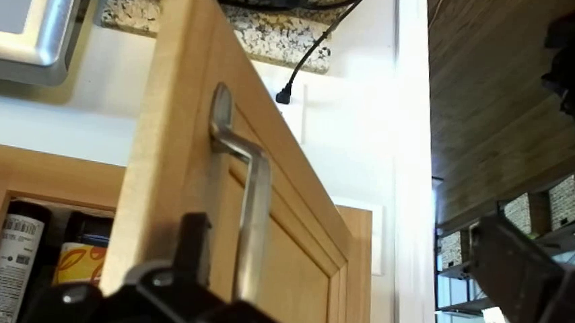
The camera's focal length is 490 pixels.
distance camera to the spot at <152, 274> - 4.5 inches.
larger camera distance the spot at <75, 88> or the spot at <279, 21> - The spot at <279, 21>.
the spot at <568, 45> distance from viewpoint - 98.4 inches.
